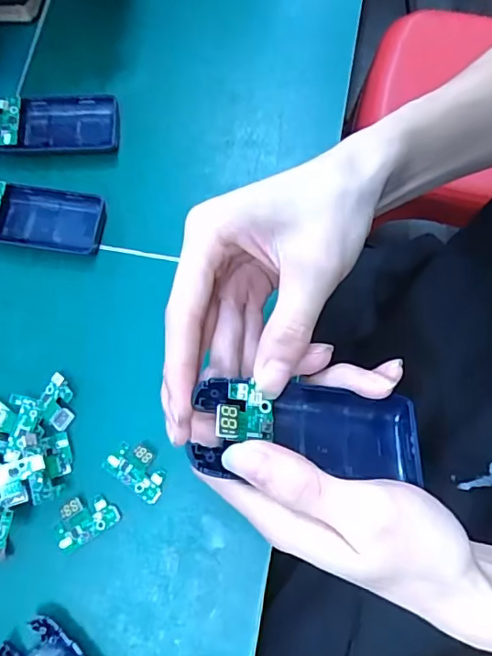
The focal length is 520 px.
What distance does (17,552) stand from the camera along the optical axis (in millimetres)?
315

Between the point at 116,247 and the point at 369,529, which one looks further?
the point at 116,247

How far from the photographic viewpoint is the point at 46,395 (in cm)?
32.8

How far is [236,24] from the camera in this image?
41.3 cm

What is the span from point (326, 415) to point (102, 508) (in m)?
0.17

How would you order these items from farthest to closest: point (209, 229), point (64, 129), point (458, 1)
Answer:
1. point (458, 1)
2. point (64, 129)
3. point (209, 229)

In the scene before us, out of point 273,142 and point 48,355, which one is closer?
point 48,355

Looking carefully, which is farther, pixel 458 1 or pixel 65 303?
pixel 458 1

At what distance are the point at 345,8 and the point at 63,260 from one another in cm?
30.3

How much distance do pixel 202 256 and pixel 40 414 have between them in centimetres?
17.8

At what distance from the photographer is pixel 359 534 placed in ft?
0.64

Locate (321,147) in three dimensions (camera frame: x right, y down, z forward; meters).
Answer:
(0.057, -0.136, 0.388)

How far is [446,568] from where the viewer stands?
0.666 feet

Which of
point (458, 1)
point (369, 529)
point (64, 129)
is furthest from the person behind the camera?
point (458, 1)

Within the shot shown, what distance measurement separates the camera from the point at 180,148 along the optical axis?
385 millimetres

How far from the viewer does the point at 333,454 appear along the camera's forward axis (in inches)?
9.18

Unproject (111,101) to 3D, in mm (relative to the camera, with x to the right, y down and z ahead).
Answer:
(-99, -166, 373)

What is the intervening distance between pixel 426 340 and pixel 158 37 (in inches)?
13.10

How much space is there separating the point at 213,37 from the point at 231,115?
75 millimetres

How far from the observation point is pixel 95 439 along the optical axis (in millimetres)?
328

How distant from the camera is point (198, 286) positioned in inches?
8.56

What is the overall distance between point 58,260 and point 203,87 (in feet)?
0.58

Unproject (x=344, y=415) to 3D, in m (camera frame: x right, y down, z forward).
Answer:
(0.045, 0.040, 0.239)
